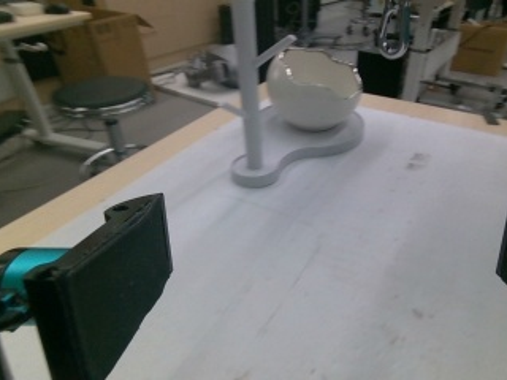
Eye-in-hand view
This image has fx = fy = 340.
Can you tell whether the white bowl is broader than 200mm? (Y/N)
N

